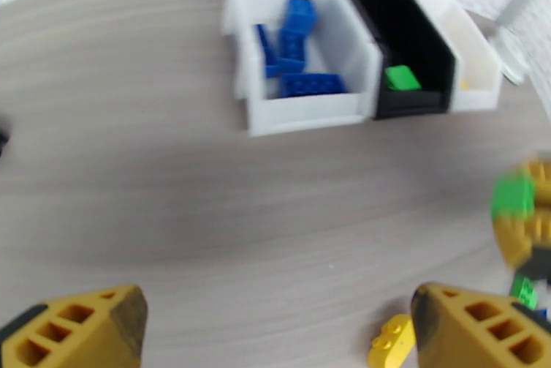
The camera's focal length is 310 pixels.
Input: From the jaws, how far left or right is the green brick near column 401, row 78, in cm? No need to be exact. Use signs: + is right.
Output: 14
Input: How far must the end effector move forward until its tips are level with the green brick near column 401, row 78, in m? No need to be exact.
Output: 0.26
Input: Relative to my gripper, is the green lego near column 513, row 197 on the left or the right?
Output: right
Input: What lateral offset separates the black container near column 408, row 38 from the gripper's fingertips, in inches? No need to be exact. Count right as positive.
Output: 7
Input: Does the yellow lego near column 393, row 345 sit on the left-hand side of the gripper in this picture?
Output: No
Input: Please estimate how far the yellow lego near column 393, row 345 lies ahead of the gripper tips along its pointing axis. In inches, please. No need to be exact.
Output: 2
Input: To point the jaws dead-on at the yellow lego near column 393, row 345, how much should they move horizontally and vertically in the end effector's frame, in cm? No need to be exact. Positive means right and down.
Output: (10, 14)
